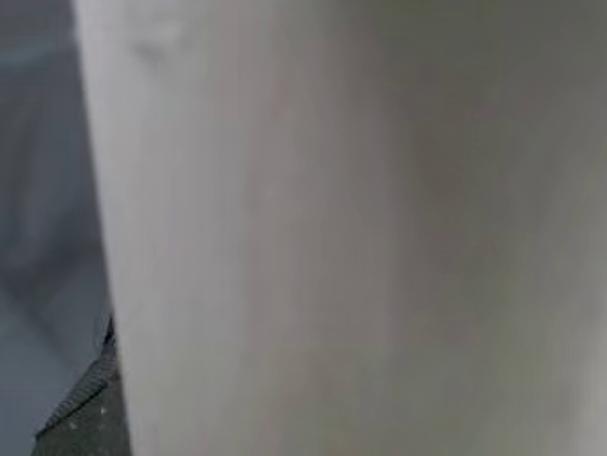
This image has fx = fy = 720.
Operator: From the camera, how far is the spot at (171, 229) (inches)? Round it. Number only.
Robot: 2
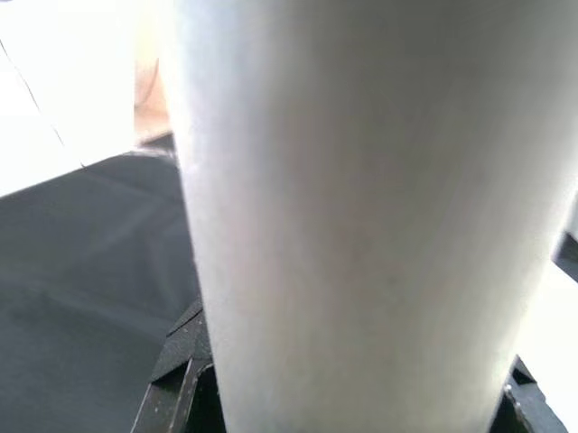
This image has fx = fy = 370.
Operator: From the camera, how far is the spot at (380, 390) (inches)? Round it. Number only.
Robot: 2
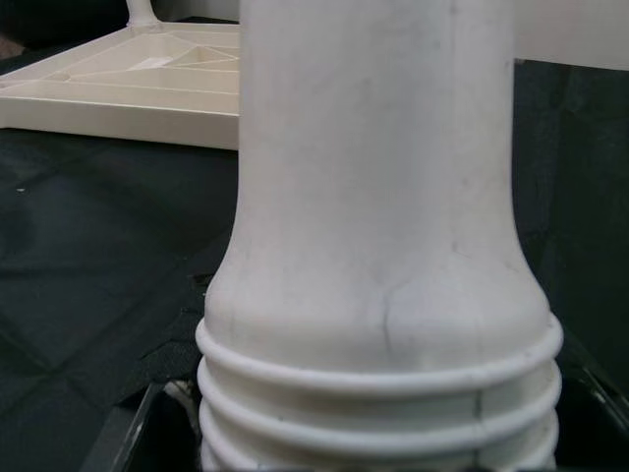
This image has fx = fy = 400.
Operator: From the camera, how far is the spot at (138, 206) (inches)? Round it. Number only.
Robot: 12
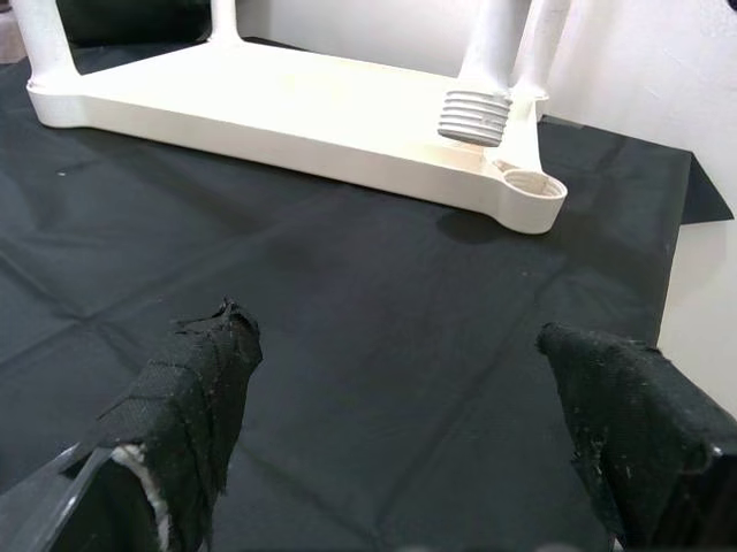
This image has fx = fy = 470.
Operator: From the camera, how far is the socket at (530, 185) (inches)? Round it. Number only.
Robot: 15
